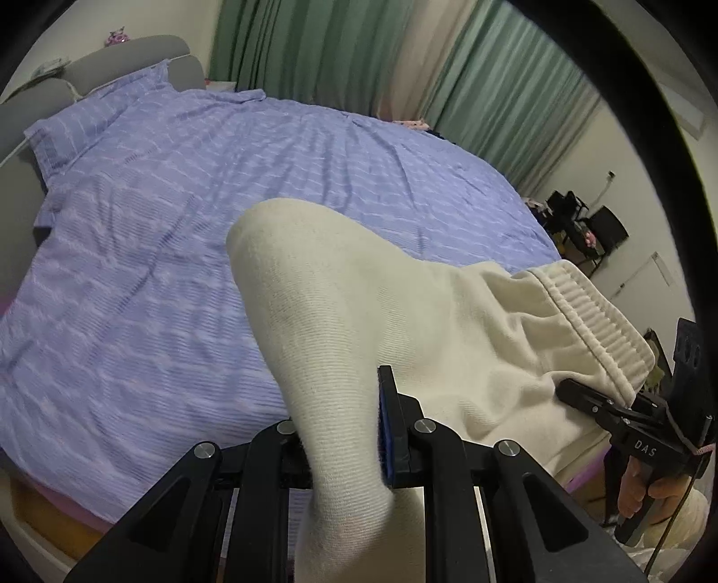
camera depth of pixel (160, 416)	11.2 in
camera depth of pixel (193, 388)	12.9 in
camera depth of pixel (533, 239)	37.3 in
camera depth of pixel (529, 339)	7.4 in
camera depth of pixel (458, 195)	34.5 in
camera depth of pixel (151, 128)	17.3 in
